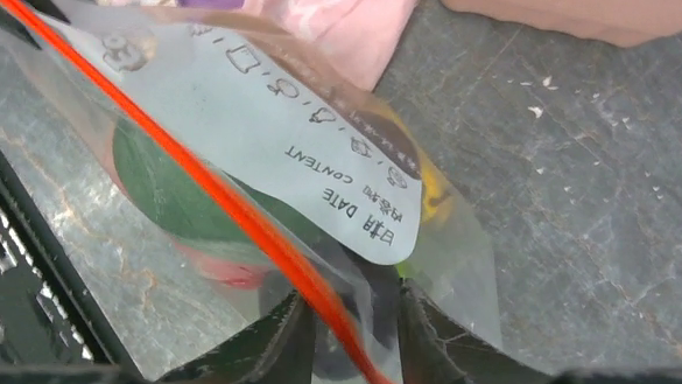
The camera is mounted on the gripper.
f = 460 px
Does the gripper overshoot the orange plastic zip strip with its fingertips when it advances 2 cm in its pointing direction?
no
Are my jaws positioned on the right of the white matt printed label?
yes
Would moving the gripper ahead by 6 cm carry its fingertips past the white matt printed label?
yes
